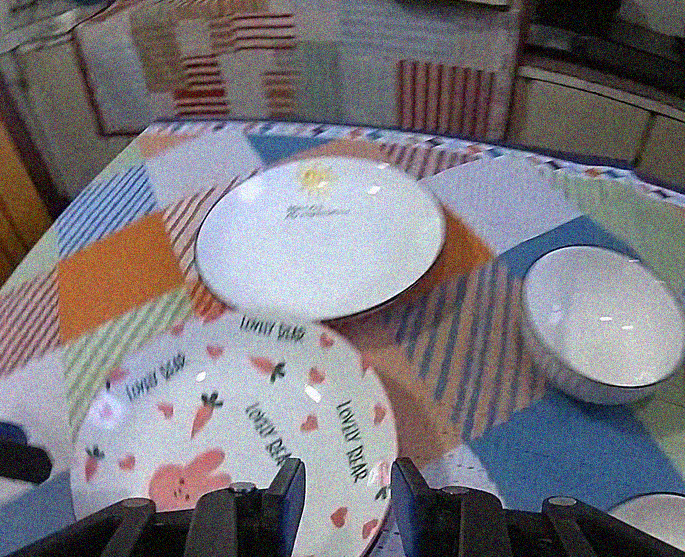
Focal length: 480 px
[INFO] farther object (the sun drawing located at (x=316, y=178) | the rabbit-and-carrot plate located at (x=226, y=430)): the sun drawing
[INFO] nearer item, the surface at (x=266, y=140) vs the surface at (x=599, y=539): the surface at (x=599, y=539)
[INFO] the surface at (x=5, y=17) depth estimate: 170.9 cm
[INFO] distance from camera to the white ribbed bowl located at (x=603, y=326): 31.4 cm
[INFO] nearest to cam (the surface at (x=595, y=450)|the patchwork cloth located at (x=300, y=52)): the surface at (x=595, y=450)
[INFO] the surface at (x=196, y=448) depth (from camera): 28.0 cm
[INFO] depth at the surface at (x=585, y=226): 42.5 cm
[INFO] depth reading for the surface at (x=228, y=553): 6.6 cm
